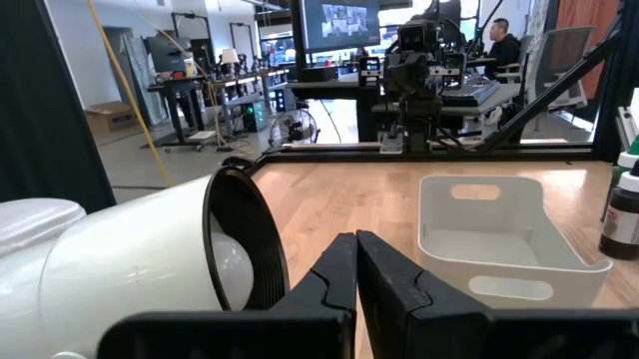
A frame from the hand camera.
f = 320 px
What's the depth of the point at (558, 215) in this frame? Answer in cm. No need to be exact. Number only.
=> 45
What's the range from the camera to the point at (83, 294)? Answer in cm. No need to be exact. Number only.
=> 15
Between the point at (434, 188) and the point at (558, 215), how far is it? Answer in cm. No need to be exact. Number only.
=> 19
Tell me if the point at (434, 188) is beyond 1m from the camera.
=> Nope.
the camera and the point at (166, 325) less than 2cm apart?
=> Nope.
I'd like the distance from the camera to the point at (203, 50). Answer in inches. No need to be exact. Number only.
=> 167
